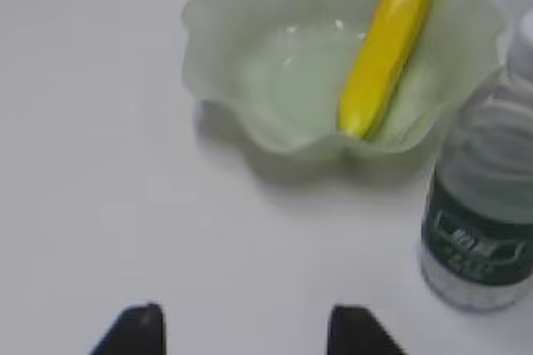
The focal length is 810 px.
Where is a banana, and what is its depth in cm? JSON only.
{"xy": [402, 9], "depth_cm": 54.7}
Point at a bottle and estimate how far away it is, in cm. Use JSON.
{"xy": [500, 189], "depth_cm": 37.4}
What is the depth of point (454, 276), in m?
0.42
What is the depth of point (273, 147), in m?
0.47
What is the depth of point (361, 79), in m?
0.53
